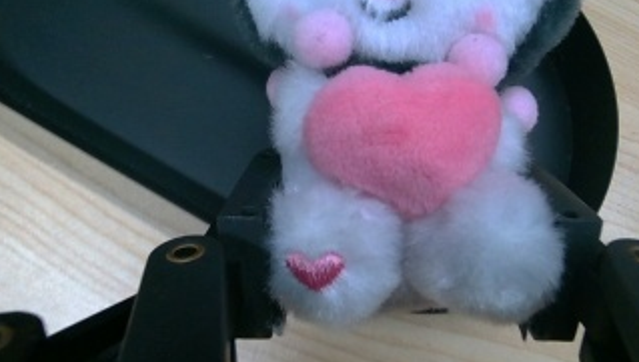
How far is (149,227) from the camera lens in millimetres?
180

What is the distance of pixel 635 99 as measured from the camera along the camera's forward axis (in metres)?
0.191

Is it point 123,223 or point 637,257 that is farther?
point 123,223

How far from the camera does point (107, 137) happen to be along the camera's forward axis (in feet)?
0.604

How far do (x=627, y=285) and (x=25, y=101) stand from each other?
213 mm

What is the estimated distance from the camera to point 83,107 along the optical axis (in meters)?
0.188

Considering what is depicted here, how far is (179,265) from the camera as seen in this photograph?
7.1 centimetres

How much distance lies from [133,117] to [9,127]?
0.165ft

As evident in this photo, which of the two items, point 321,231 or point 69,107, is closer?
point 321,231

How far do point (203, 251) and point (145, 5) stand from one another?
15.9cm

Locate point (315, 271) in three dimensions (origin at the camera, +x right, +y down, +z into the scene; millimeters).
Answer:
(0, 14, 68)

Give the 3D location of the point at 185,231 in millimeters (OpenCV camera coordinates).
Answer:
(-53, 20, 180)

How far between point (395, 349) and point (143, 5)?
0.592 feet

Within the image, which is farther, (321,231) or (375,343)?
(375,343)

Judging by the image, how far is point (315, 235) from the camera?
68 mm

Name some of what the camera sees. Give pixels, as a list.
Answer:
- plush toy (401, 125)

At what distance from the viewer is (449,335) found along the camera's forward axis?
0.567ft

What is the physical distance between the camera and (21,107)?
0.181 metres
